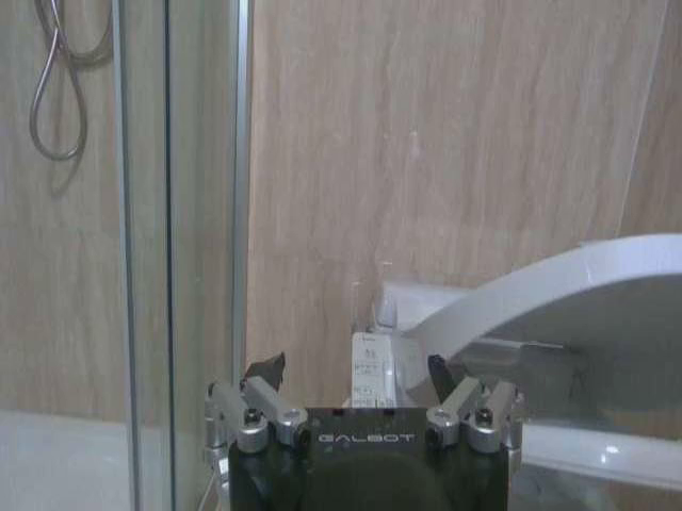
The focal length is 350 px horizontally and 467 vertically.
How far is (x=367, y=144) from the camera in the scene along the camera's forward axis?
37.99 inches

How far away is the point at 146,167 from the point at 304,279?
1.659 feet

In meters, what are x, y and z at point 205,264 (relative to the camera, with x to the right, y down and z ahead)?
(-0.314, 0.004, 0.787)

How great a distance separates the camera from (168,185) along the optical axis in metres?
0.623

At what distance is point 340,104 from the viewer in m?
0.948

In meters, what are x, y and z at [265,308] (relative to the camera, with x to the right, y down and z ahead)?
(-0.230, 0.102, 1.030)

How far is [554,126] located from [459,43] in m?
0.320

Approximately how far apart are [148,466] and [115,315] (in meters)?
0.540

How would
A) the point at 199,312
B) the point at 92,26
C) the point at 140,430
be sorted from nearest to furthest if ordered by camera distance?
the point at 140,430, the point at 199,312, the point at 92,26

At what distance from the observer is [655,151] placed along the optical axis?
2.974 feet

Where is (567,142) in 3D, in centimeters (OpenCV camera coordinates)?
(62.7, -25.3, 96.7)

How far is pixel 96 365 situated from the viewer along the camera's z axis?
1.040 m

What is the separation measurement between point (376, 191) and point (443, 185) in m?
0.192

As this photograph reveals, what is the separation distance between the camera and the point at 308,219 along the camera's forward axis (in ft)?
3.266

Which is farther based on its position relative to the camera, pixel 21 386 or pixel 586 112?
pixel 21 386

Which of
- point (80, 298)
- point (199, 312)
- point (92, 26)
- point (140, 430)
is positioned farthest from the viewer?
point (80, 298)

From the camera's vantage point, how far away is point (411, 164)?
975 millimetres

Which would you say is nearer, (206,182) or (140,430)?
(140,430)

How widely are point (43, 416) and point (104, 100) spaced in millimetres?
737

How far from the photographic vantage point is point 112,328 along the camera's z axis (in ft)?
3.366

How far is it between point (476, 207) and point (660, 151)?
0.459 m

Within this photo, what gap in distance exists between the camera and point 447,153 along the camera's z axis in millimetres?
973
